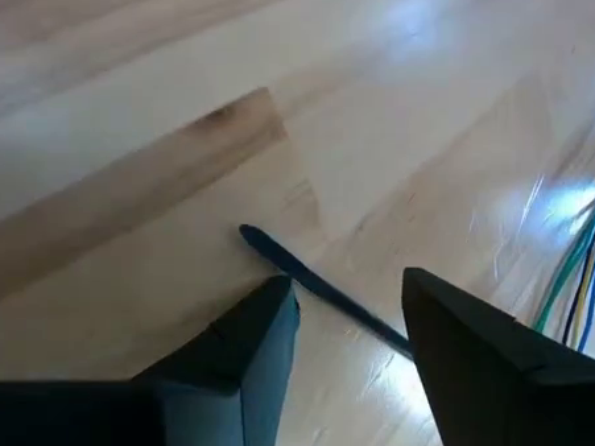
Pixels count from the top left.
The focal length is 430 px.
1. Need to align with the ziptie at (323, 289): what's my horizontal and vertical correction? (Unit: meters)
I'd say 0.010 m to the left and 0.003 m up.
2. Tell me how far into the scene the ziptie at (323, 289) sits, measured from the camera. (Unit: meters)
That's 0.104 m.
